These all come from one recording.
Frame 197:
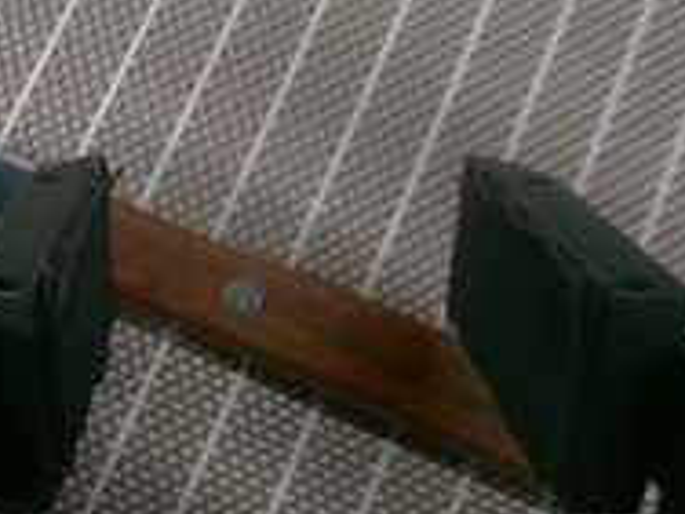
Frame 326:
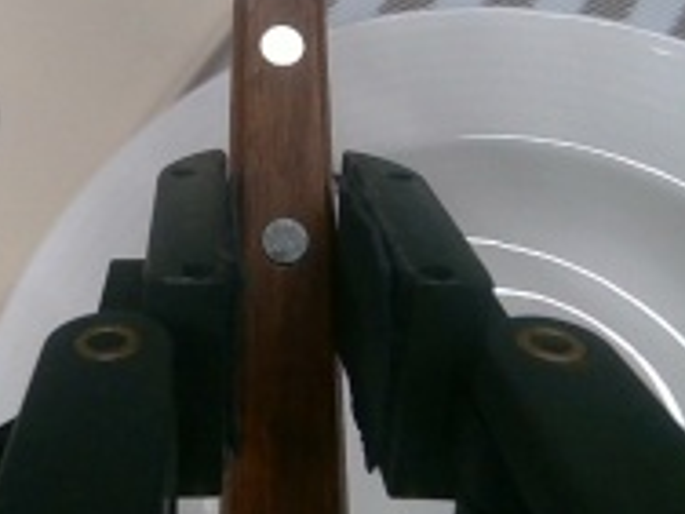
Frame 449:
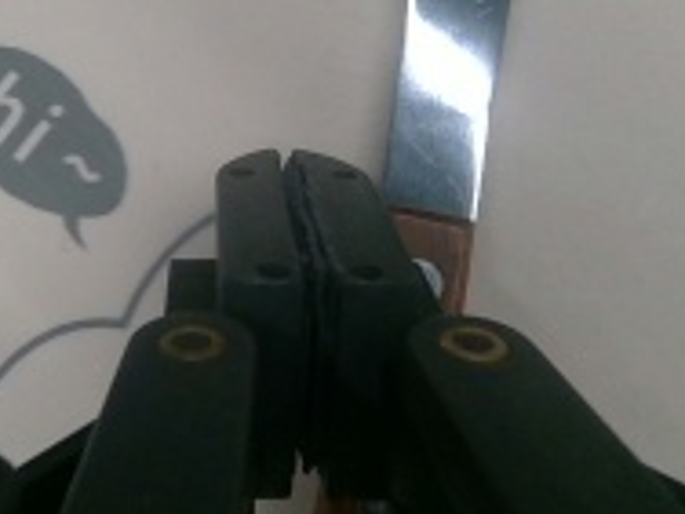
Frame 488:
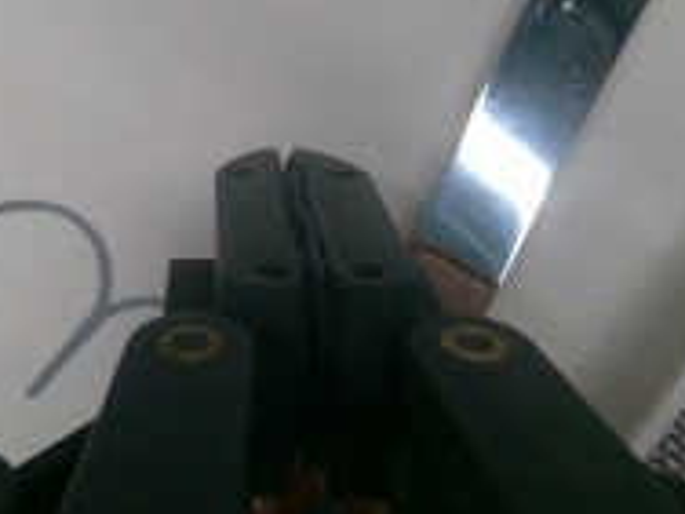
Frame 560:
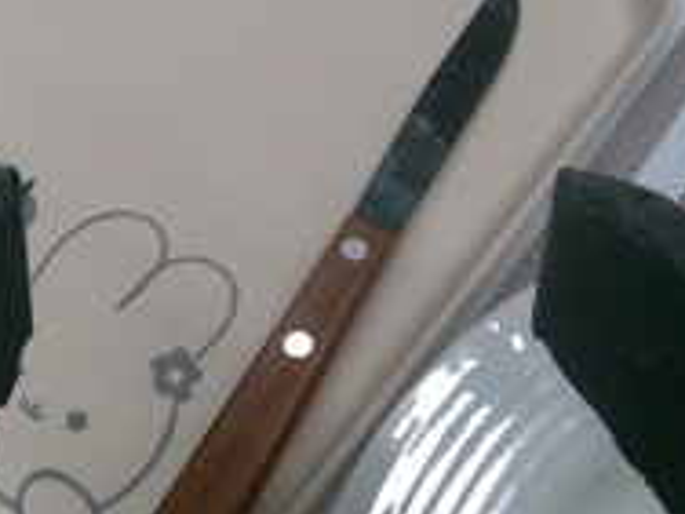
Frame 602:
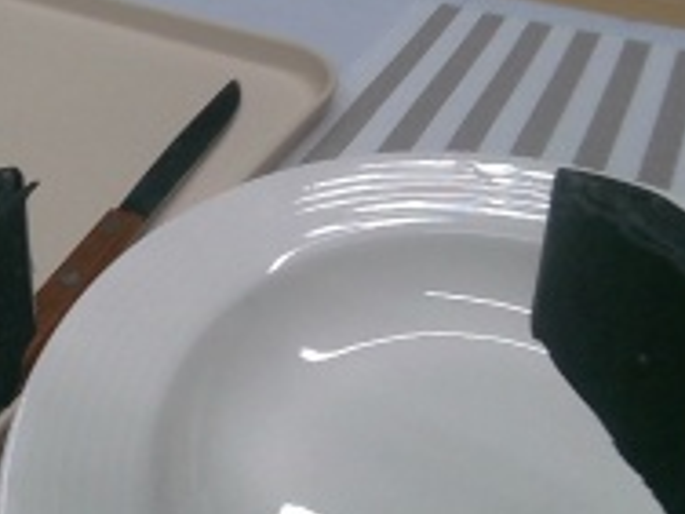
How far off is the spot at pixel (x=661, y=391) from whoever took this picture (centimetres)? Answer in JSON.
{"result_cm": 8.7}
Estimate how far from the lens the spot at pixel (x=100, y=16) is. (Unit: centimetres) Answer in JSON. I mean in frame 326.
{"result_cm": 20.9}
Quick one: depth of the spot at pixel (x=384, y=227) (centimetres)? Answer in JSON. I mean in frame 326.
{"result_cm": 8.7}
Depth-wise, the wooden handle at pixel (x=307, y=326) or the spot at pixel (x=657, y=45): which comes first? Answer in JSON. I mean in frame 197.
{"result": "wooden handle at pixel (x=307, y=326)"}
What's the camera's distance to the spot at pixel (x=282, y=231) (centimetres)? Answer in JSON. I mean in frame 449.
{"result_cm": 8.3}
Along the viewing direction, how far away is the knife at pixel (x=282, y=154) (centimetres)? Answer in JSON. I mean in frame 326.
{"result_cm": 9.5}
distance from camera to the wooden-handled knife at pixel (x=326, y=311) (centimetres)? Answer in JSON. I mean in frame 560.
{"result_cm": 17.4}
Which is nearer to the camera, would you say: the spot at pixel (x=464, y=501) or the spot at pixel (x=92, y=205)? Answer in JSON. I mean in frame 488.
{"result": "spot at pixel (x=464, y=501)"}
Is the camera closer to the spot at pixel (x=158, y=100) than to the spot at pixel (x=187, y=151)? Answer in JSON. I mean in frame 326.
{"result": false}
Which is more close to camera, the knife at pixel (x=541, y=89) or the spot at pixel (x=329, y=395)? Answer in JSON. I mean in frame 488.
{"result": "spot at pixel (x=329, y=395)"}
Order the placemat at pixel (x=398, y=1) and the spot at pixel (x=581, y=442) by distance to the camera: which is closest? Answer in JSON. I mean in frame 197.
{"result": "spot at pixel (x=581, y=442)"}
